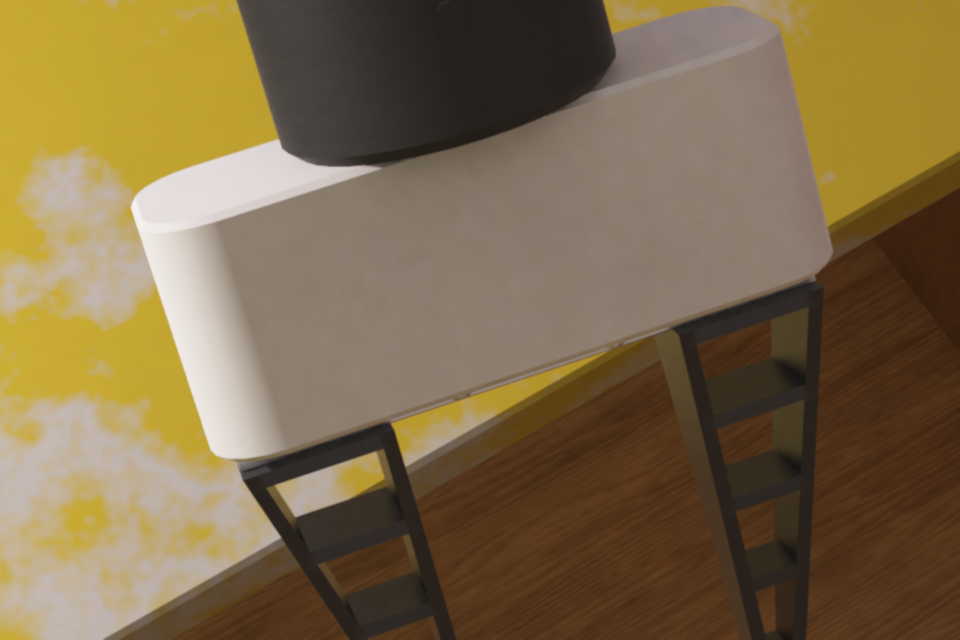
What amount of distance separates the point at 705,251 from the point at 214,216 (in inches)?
3.99

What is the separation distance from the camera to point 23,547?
0.75 metres

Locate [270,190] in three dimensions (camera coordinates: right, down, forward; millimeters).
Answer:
(-42, -26, 485)

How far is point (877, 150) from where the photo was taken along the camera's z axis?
809mm

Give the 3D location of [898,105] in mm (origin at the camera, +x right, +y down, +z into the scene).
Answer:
(140, -72, 817)

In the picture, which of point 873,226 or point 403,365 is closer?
point 403,365

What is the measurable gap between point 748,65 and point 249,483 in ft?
0.44

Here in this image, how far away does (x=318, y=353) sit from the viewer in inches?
19.30

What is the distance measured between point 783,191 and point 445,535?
1.23m

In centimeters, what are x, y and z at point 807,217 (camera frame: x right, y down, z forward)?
(6.8, -2.1, 50.7)

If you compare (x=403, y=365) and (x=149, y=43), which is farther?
(x=149, y=43)

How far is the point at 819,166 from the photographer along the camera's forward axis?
2.647 feet

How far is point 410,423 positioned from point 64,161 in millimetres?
148

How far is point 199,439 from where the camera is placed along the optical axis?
76.4cm

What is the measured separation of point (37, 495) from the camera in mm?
756

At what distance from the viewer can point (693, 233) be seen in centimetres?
50.0

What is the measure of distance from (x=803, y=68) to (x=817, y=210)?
0.32m

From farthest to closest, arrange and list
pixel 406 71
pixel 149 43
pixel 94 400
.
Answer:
pixel 149 43 > pixel 94 400 > pixel 406 71

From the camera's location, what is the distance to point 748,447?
5.726 ft

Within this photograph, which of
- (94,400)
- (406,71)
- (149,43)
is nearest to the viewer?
(406,71)

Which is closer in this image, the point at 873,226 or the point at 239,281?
the point at 239,281

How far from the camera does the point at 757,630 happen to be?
1.793ft

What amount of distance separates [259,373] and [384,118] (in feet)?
0.19
